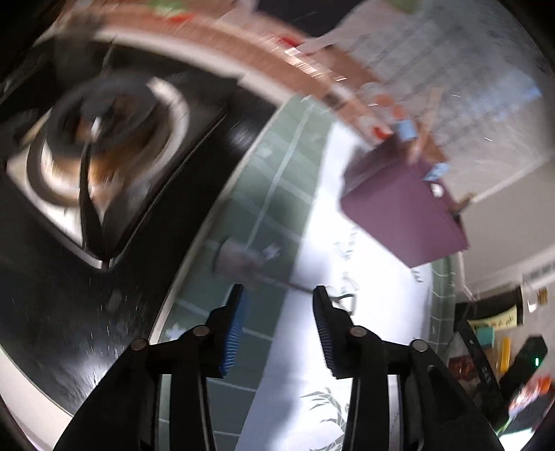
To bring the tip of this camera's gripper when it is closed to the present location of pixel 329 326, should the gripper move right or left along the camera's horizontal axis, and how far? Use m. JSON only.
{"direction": "right", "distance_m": 0.022}

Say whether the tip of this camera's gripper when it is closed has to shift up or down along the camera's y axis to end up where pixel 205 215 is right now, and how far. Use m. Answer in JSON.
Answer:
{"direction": "up", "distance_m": 0.050}

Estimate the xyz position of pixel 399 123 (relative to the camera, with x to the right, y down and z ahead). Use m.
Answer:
(0.142, -0.130, 0.195)

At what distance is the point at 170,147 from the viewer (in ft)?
0.525

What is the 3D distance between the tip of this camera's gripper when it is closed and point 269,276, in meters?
0.045

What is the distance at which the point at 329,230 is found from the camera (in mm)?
228

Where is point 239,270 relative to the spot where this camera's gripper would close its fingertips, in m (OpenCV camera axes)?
(-0.030, -0.007, 0.031)

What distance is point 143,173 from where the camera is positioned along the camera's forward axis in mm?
141

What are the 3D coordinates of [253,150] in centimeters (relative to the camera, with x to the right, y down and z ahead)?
(-2.5, -8.8, 20.8)

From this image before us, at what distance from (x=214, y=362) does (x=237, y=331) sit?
2.7 cm

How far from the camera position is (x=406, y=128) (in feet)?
0.623

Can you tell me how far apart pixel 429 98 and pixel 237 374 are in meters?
0.450

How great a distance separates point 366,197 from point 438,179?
0.134m

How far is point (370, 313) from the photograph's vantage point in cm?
22.1

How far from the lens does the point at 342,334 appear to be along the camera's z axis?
78 mm

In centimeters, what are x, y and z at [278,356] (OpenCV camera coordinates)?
(0.0, 10.0, 15.4)

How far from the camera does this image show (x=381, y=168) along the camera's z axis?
194 mm

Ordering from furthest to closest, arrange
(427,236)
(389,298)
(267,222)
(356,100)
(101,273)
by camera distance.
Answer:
(356,100), (389,298), (427,236), (267,222), (101,273)

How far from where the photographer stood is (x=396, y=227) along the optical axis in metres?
0.230

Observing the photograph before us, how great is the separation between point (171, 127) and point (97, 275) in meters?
0.147

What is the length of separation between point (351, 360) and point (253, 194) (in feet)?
0.514

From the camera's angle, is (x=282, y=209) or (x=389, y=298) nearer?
(x=282, y=209)

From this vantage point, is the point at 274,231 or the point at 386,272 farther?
the point at 386,272

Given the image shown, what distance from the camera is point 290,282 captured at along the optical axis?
0.184 meters

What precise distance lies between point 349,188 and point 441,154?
0.877ft

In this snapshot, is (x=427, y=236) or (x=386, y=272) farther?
(x=386, y=272)

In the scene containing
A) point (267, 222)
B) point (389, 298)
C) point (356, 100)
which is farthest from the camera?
point (356, 100)
